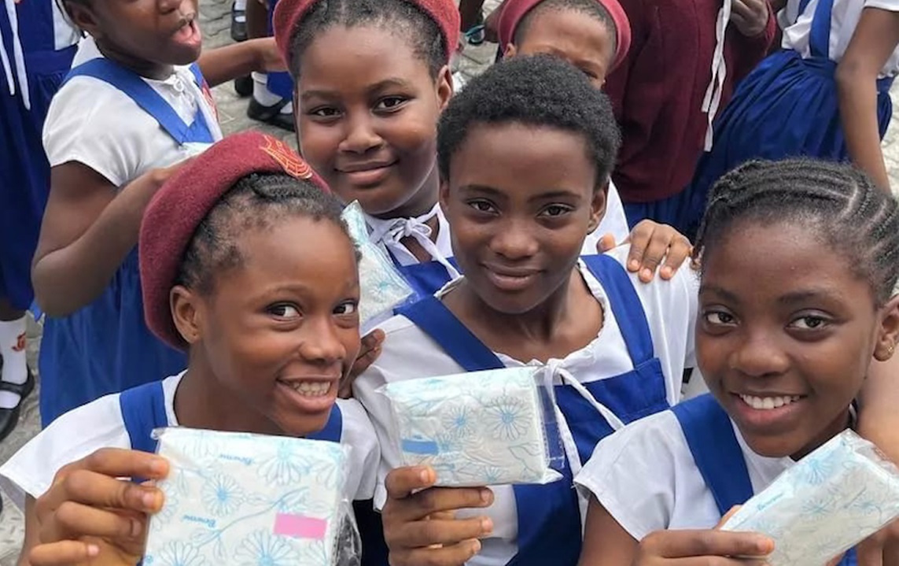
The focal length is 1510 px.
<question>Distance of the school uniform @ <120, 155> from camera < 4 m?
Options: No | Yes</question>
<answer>Yes</answer>
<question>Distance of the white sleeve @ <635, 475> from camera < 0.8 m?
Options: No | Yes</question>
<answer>No</answer>
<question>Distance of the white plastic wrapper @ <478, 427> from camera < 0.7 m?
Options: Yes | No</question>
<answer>No</answer>
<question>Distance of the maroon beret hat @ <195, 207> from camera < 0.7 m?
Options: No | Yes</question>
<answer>No</answer>
